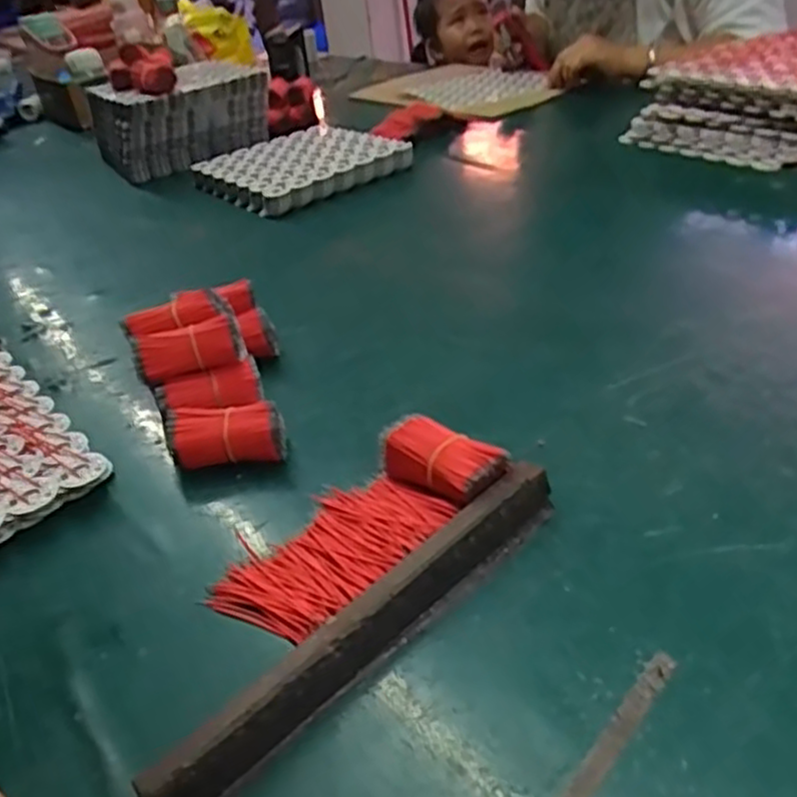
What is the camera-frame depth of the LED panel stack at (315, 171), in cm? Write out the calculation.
Opposite edges: (225, 199), (410, 142)
True size across the view ≈ 24.6 cm
Size in the image = √((410 - 225)² + (199 - 142)²) = 194 px
Focal length ≈ 740 px
Depth = focal length · true size / size in the image = 740 · 24.6 / 194 = 93.8 cm
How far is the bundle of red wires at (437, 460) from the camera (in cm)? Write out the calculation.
Opposite edges: (383, 434), (499, 477)
True size across the view ≈ 6.9 cm
Size in the image = √((499 - 383)² + (477 - 434)²) = 124 px
Depth = focal length · true size / size in the image = 740 · 6.9 / 124 = 41.2 cm
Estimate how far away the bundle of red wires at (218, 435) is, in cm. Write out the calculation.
Opposite edges: (168, 441), (285, 430)
True size across the view ≈ 7.4 cm
Size in the image = √((285 - 168)² + (441 - 430)²) = 118 px
Depth = focal length · true size / size in the image = 740 · 7.4 / 118 = 46.4 cm
